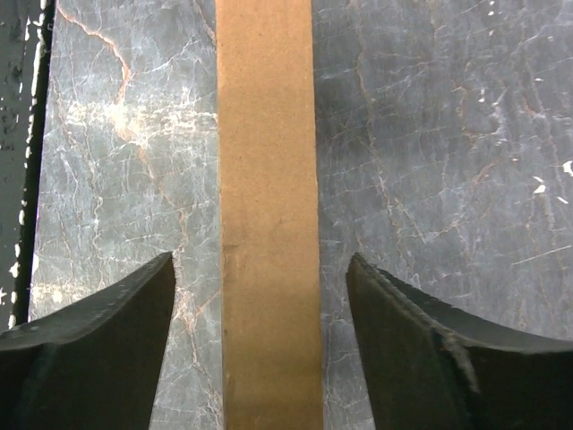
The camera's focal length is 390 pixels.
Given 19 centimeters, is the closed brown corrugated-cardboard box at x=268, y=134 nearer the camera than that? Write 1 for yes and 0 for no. 1
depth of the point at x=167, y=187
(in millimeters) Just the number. 244
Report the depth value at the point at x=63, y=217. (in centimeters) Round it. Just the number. 24
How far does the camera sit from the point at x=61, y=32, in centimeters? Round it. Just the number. 24
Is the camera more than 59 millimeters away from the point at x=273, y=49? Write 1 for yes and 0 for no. 1
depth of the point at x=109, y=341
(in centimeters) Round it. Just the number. 8
